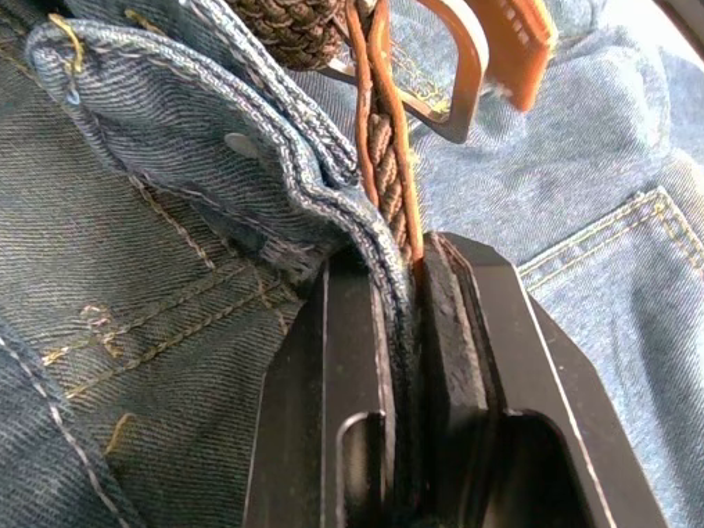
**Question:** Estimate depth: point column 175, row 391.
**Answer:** 96mm

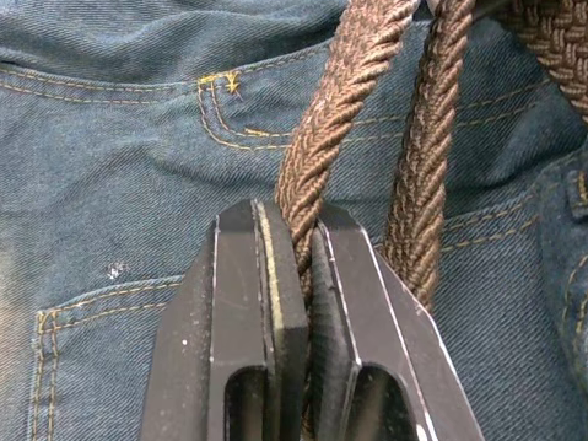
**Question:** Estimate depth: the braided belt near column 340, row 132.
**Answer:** 86mm

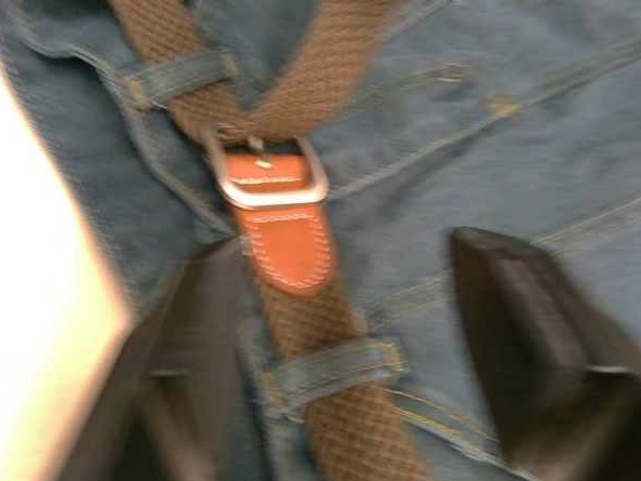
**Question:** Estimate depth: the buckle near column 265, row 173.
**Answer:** 149mm

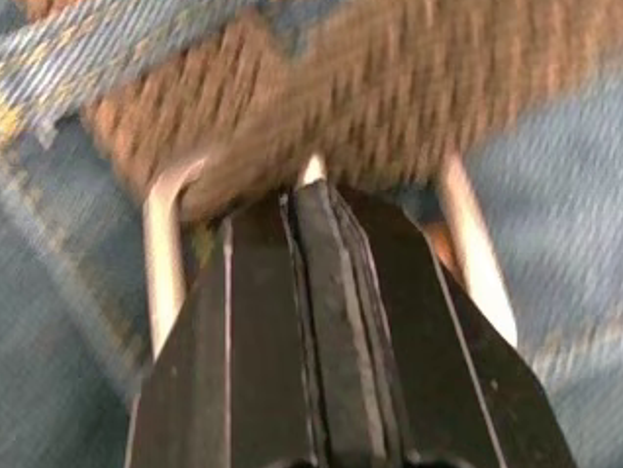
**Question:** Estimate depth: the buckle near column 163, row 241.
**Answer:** 89mm

